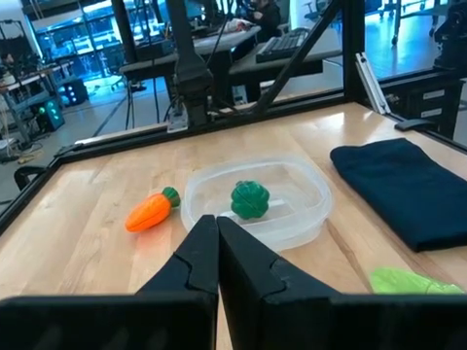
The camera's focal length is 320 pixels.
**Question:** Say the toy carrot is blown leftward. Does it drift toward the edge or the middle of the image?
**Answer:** the edge

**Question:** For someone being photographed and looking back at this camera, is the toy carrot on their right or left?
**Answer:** right

